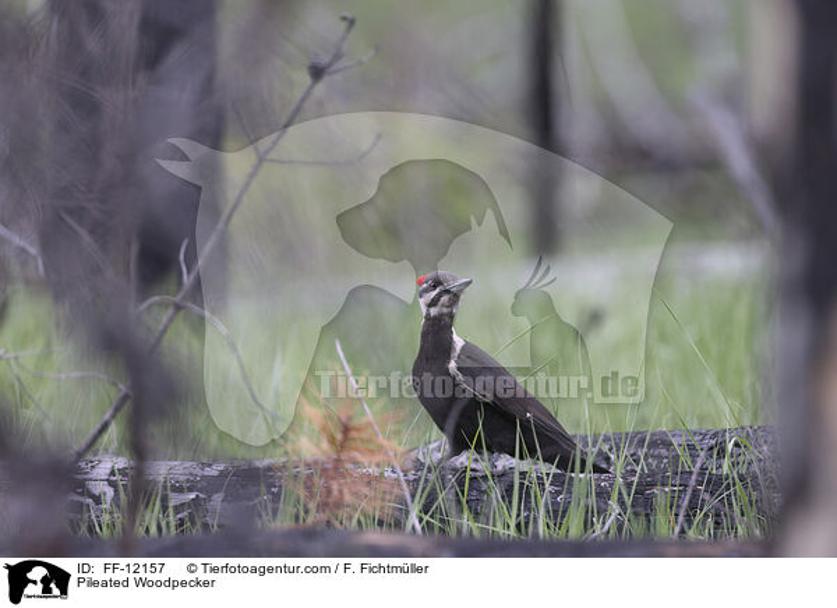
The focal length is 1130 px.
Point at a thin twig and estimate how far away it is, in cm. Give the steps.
Pixel: (222, 228)
Edge pixels: (84, 453), (352, 18)
Apparent size = √((352 − 84)² + (453 − 18)²) = 511 px
Actual size ≈ 86.5 cm
Distance from the camera = focal length × actual size ÷ apparent size = 1130 × 86.5 ÷ 511 = 191.3 cm
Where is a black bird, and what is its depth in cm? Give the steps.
Pixel: (480, 388)
Edge pixels: (416, 280), (565, 470)
Apparent size = √((565 − 416)² + (470 − 280)²) = 241 px
Actual size ≈ 42.8 cm
Distance from the camera = focal length × actual size ÷ apparent size = 1130 × 42.8 ÷ 241 = 200.7 cm
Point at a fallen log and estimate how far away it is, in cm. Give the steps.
Pixel: (490, 488)
Edge pixels: (71, 494), (774, 477)
Apparent size = √((774 − 71)² + (494 − 477)²) = 703 px
Actual size ≈ 122.9 cm
Distance from the camera = focal length × actual size ÷ apparent size = 1130 × 122.9 ÷ 703 = 197.5 cm
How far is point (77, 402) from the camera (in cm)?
195.9
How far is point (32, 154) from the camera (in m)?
1.848
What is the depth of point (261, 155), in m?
1.993
